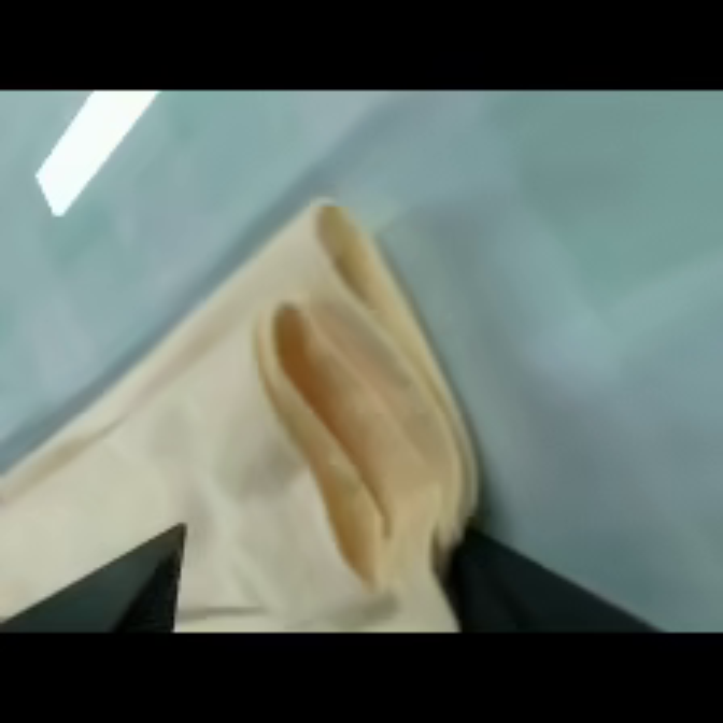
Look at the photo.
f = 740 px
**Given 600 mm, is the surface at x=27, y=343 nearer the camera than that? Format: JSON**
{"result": true}

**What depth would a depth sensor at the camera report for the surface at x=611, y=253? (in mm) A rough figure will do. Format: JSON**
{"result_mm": 134}

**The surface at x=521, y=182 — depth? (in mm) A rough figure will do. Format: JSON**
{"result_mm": 140}

